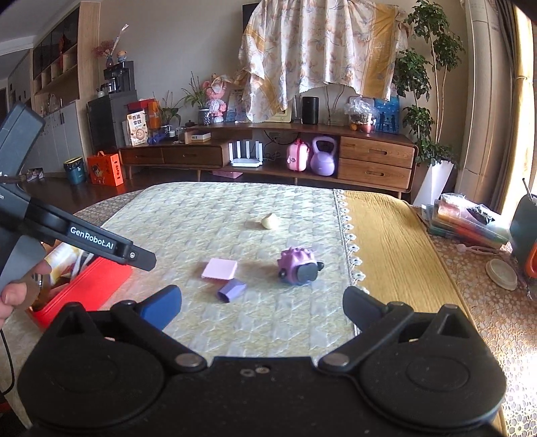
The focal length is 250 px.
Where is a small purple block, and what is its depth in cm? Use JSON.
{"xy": [234, 288], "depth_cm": 31.4}
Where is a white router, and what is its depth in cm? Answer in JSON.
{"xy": [256, 161], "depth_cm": 188.5}
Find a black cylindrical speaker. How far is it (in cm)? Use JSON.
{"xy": [310, 104], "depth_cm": 165.4}
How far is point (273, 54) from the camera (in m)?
1.506
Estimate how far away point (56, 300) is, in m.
0.219
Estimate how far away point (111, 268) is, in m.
0.313
